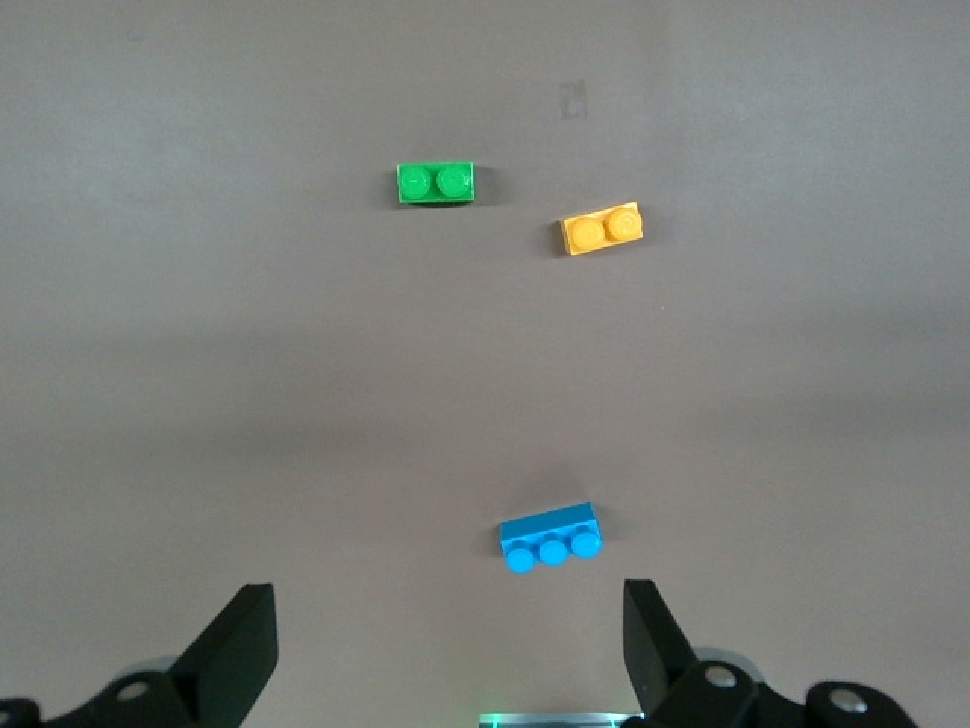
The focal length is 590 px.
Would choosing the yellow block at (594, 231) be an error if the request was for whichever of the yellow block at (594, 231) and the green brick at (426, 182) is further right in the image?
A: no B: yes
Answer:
A
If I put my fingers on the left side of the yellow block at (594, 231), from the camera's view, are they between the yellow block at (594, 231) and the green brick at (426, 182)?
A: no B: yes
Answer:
B
